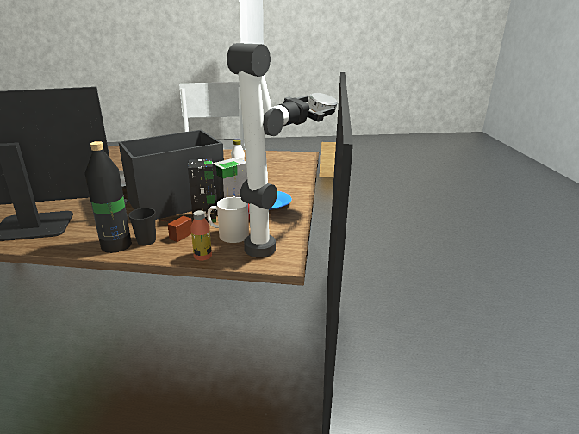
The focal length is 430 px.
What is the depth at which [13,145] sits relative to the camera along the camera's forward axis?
117.7 centimetres

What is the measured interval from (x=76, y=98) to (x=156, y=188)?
34.6 cm

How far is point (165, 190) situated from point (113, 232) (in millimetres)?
252

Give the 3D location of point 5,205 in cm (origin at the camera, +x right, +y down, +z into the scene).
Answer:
(-101.9, -4.2, 146.5)

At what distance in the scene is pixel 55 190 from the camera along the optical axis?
1287mm

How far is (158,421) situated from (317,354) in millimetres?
675

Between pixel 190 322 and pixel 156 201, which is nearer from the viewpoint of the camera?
pixel 156 201

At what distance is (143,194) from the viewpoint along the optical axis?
4.344ft

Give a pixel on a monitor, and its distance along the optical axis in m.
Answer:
[3, 151], 1.178 m

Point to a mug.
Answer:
[231, 220]

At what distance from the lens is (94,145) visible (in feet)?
3.532

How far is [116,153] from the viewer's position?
199.4 cm

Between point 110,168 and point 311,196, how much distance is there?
0.719 m

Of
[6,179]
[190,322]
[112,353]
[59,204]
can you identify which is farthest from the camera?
[190,322]

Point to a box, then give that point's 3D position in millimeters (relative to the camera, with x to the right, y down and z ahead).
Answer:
(202, 187), at (-270, -92, 1305)

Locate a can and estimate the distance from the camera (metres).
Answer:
(321,102), 1.235 metres

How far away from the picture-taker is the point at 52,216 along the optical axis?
1.368m

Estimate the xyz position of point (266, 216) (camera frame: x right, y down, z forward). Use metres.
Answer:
(-0.062, -0.001, 1.153)

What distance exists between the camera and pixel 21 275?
2.251 metres

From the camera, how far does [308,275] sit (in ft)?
7.555
